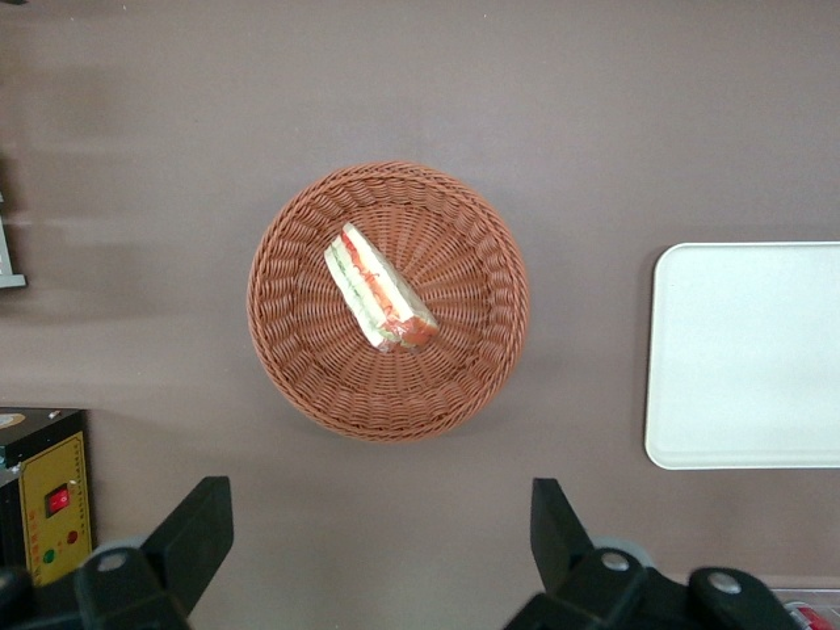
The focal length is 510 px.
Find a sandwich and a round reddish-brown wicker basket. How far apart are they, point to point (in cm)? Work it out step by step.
Sandwich: at (378, 293), depth: about 47.6 cm
Round reddish-brown wicker basket: at (302, 368), depth: about 56.9 cm
Gap in the image plane: about 12.2 cm
Depth gap = 56.9 - 47.6 = 9.3 cm
Straight-line distance = sqrt(gap in the image plane^2 + depth gap^2) = sqrt(12.2^2 + 9.3^2) = 15.3 cm
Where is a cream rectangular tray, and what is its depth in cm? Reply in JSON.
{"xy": [748, 355], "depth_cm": 58.8}
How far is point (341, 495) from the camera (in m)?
0.617
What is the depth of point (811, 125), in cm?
55.2
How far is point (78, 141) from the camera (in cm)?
56.3
